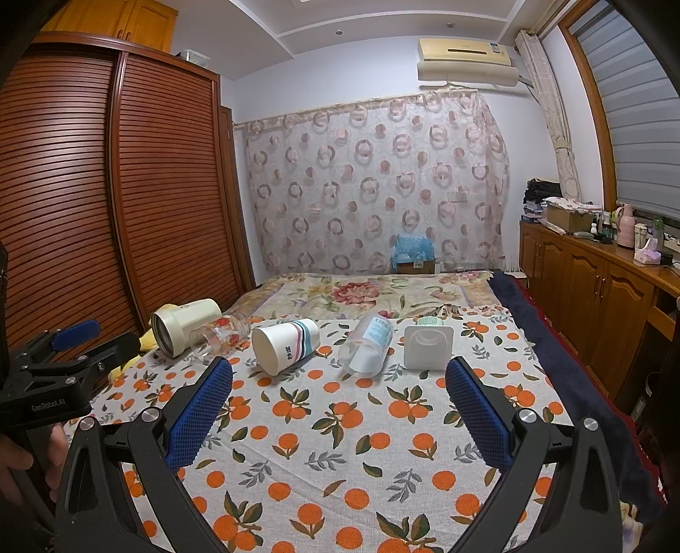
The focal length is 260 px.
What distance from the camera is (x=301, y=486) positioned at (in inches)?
7.15

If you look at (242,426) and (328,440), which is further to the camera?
(242,426)

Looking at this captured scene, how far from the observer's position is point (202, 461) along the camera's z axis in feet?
0.669

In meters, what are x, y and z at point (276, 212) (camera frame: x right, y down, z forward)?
(-0.578, -0.691, 2.310)

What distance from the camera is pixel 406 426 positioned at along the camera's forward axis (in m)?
0.237

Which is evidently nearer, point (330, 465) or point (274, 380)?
point (330, 465)

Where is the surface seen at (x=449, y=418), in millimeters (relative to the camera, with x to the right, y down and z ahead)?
(117, 139, 234)

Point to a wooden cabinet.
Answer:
[595, 298]

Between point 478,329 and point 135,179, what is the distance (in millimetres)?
1211

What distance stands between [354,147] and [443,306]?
162.1 cm

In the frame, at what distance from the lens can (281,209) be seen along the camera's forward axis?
2.290m

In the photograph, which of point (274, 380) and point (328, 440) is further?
point (274, 380)

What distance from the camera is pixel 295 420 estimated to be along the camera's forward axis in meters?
0.265

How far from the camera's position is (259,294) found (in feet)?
4.389

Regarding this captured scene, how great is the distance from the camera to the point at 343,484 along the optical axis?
0.595ft

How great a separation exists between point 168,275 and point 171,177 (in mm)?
455

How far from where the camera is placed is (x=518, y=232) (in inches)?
72.88

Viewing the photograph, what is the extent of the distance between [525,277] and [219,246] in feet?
7.425
